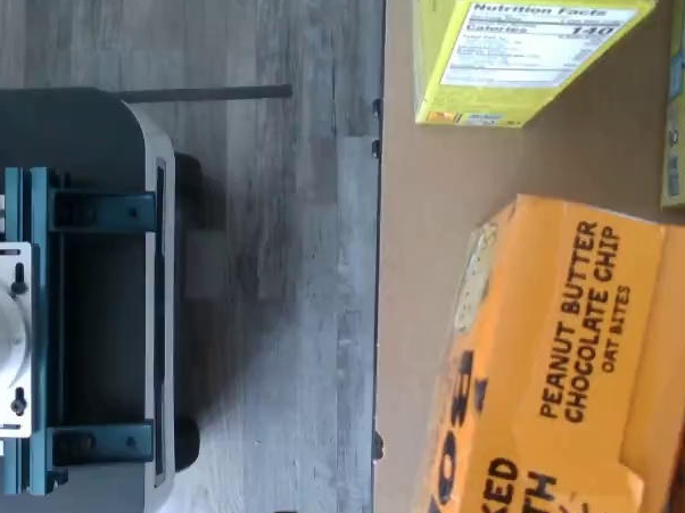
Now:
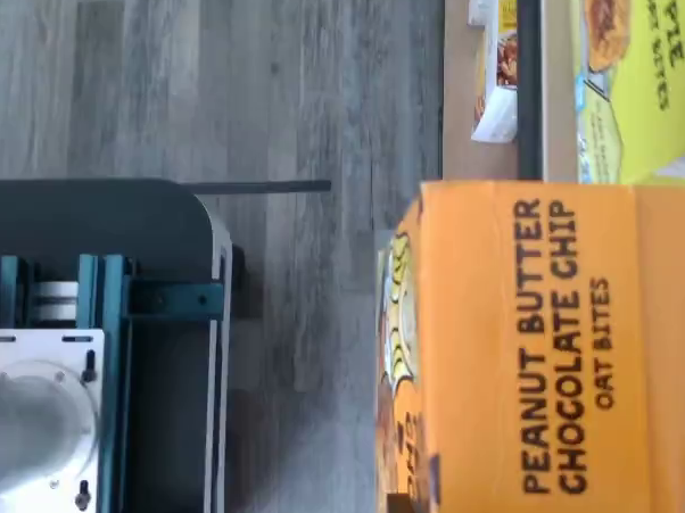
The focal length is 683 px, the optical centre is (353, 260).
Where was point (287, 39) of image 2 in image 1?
out of view
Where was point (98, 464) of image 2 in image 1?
[32, 373]
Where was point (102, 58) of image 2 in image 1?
out of view
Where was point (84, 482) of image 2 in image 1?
[20, 389]
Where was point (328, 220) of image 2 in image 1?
[289, 127]
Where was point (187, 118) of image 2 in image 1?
[142, 21]
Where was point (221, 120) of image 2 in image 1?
[177, 21]
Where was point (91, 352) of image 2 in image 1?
[20, 264]
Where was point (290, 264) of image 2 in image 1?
[252, 173]
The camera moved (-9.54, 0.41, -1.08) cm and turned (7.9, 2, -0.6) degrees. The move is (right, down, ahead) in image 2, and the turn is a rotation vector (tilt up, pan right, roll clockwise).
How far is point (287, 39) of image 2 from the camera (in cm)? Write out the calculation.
Same point in image 1: out of view, so can't triangulate
Depth ~ 113.8 cm
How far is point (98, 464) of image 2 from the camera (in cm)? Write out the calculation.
Same point in image 1: (32, 373)
Lens distortion: small
Corrected for the turn = (32, 373) rotated by (-7.9, -2, 0.6) degrees = (-11, 472)
Disparity in x = -11 - 98 = -109 px
Pixels from centre = -11 - 353 = -364 px
Depth = (focal length * move right - pixels from centre * move ahead) / disparity = (683 * (-9.54) - (-364) * (-1.08)) / (-109) = (-6515.82 - 393.12) / (-109) = -6908.94 / (-109) = 63.4 cm
